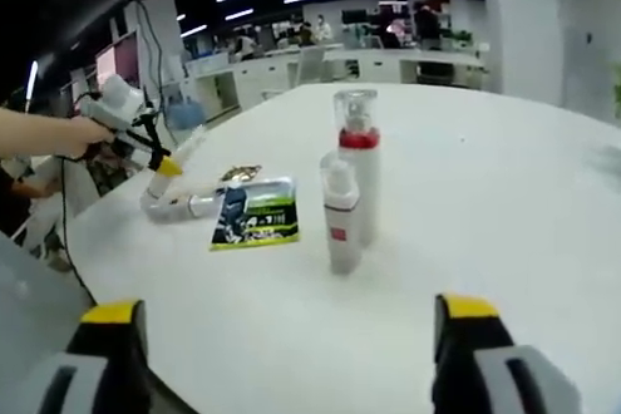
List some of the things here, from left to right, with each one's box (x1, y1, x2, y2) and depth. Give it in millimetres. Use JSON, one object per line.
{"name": "clear plastic bottle", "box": [146, 189, 222, 223], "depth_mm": 381}
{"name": "blue plastic object", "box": [167, 99, 206, 130], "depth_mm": 3462}
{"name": "black and green packet", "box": [211, 178, 300, 250], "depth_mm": 369}
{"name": "white chair", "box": [261, 46, 325, 100], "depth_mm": 1930}
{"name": "white bottle with red band", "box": [321, 152, 363, 275], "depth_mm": 217}
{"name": "white bottle with red band", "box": [335, 89, 381, 246], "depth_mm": 231}
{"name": "green potted plant", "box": [450, 30, 473, 49], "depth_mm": 3677}

